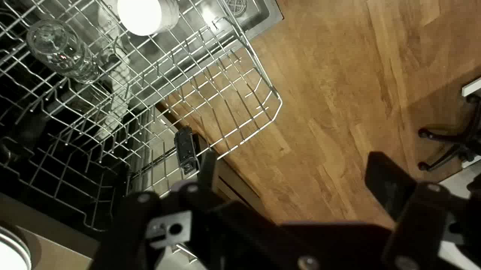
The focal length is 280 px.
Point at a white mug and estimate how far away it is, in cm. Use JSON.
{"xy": [149, 16], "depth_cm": 48.8}
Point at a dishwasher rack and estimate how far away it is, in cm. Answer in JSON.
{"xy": [111, 143], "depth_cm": 74.7}
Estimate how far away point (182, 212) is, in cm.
11.2
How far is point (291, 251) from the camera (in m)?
0.072
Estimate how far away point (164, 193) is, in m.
0.654
